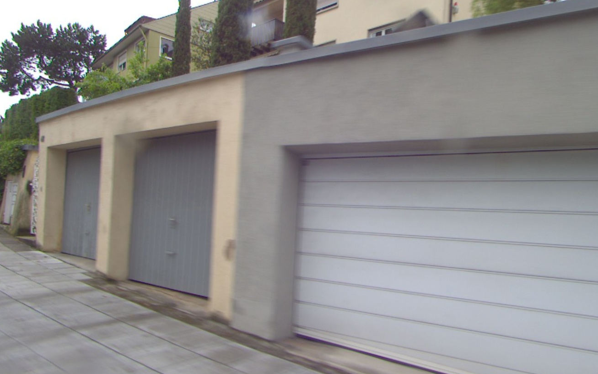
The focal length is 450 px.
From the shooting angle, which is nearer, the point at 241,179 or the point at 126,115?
the point at 241,179

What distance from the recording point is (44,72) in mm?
45476

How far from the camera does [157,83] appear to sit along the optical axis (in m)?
6.44

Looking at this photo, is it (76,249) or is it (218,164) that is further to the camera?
(76,249)

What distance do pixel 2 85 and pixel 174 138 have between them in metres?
45.1

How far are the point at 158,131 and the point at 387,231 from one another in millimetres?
3757

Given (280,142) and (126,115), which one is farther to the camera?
(126,115)

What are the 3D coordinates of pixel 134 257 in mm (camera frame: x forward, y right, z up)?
(7366, -2573, -1083)

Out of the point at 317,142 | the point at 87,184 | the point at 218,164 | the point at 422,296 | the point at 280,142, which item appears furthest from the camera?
the point at 87,184

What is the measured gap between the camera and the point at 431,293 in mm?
4137

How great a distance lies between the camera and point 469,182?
4.01 meters

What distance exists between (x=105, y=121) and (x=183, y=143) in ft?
5.88

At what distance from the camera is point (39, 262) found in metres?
8.44

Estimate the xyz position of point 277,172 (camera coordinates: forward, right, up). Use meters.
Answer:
(4.95, -0.22, 0.15)

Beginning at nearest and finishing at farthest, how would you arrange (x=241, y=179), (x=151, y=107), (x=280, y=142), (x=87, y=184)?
(x=280, y=142)
(x=241, y=179)
(x=151, y=107)
(x=87, y=184)

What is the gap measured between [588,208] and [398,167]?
1.74 meters

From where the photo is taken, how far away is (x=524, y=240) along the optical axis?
12.1 feet

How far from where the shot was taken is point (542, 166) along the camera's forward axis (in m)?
3.69

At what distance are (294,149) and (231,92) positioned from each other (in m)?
1.17

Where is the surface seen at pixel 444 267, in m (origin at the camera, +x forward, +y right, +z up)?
(4.10, 1.37, -0.73)

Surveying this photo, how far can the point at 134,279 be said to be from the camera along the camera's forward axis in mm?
7365

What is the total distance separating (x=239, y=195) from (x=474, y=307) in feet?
9.17

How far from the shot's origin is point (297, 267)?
5069 mm
